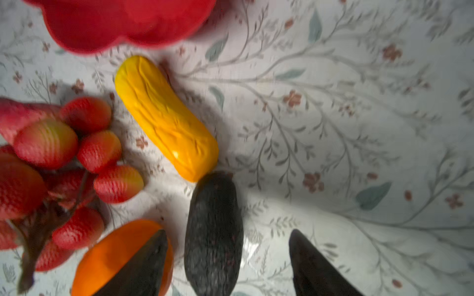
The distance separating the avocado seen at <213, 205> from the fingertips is 3.4 cm.
